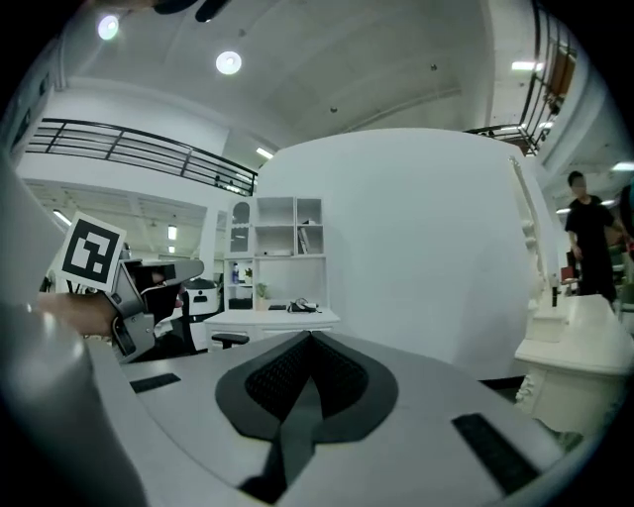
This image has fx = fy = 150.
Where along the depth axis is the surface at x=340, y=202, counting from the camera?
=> 165.9 cm.
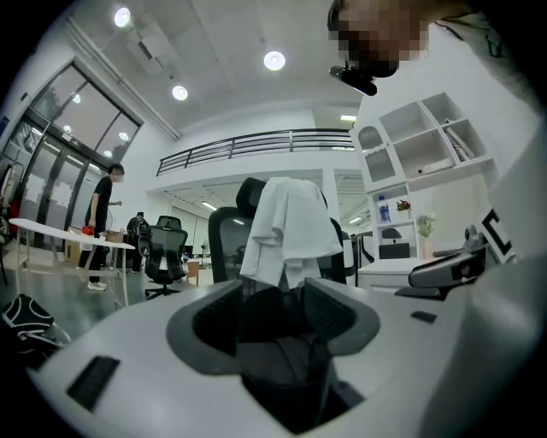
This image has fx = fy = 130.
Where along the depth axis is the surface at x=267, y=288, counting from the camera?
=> 33.7 cm.
